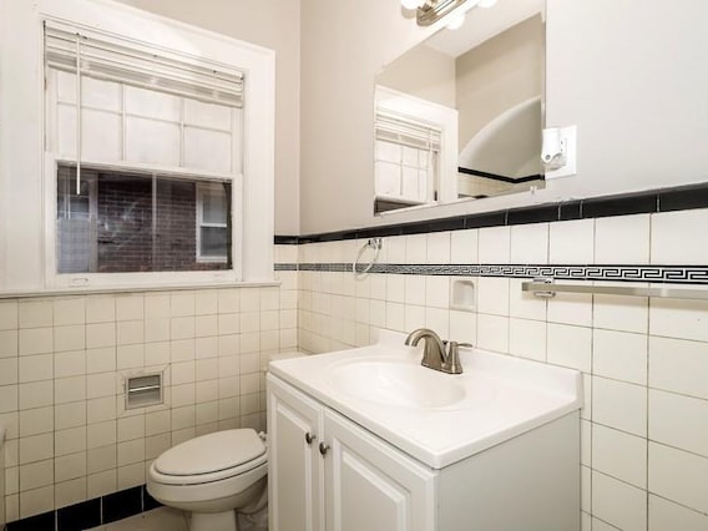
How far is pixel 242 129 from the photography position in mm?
2172

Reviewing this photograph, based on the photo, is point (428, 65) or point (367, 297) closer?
point (428, 65)

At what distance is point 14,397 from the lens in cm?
164

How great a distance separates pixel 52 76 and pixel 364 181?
1.49m

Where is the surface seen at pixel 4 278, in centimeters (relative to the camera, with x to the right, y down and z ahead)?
(-146, 5, 161)

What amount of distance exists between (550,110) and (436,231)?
527mm

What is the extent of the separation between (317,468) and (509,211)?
0.93 metres

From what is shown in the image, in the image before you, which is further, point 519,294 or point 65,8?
point 65,8

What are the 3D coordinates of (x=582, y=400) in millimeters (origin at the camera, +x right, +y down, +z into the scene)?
(587, 346, 959)

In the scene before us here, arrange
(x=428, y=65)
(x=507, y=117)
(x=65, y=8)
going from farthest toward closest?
1. (x=65, y=8)
2. (x=428, y=65)
3. (x=507, y=117)

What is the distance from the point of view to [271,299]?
2.23m

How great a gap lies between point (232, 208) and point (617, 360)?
1907 mm

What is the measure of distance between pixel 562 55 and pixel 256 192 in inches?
64.0

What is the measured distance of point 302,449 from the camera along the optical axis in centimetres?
114

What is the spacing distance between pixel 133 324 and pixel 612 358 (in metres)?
1.94

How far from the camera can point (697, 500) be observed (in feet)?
2.55

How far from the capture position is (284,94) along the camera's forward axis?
2298 mm

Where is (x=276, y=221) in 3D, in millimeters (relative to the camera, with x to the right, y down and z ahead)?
(-465, -265, 2281)

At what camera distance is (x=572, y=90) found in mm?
983

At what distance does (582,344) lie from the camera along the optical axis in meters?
0.96

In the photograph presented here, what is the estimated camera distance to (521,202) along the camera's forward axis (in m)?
1.11

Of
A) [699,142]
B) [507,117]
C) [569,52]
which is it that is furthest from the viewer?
[507,117]
